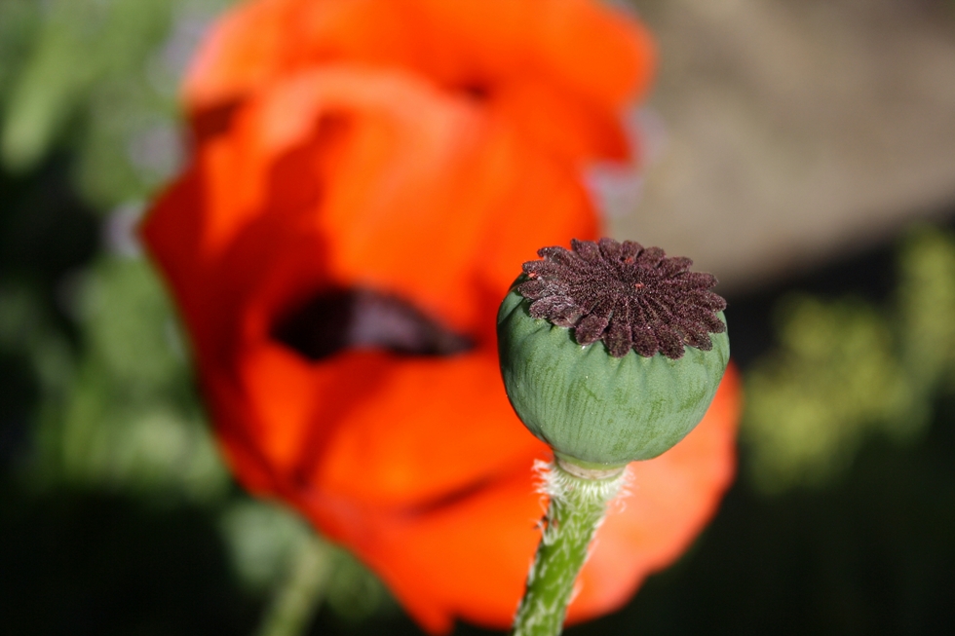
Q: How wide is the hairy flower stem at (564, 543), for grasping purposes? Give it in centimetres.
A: That'd be about 0.5 cm.
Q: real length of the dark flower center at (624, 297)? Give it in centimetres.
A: Around 2.3 cm long.
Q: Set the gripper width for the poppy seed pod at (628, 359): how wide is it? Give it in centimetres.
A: About 2.5 cm, judging by the image.
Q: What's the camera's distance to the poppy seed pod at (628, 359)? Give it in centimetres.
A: I'd estimate 16.8 cm.
